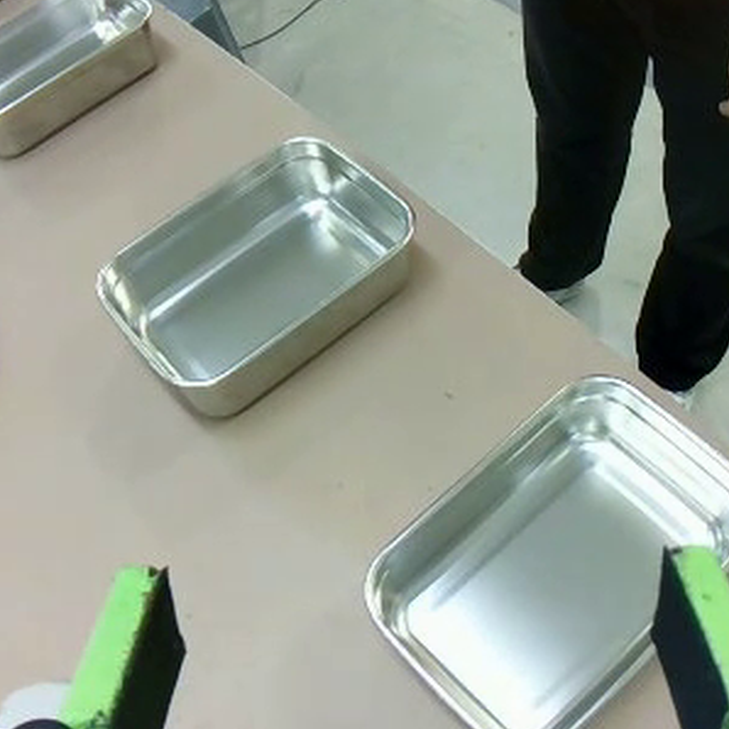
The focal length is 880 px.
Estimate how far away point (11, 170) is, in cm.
68.5
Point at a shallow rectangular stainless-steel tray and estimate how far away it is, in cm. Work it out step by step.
Pixel: (519, 593)
Opposite edges: (433, 688), (689, 432)
Span in the image = √((689 - 433)² + (688 - 432)²) = 362 px
Actual span ≈ 18.4 cm
Distance = focal length × actual span / span in the image = 880 × 18.4 / 362 = 44.7 cm
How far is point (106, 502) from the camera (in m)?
0.51
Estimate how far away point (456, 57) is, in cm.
198.9
